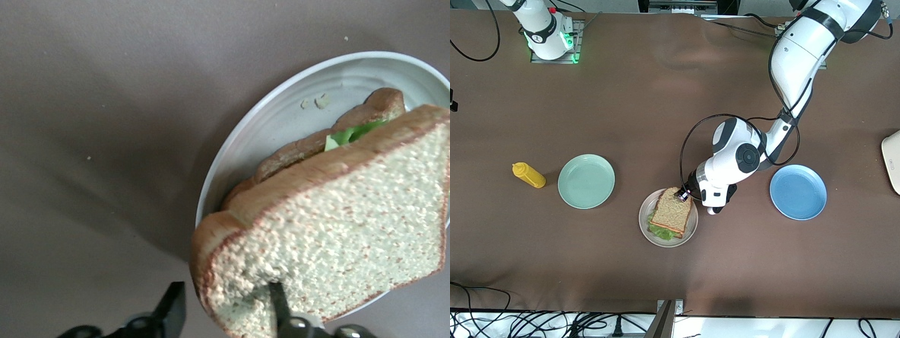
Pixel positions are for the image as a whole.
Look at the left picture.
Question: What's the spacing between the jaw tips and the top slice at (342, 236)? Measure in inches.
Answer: 3 in.

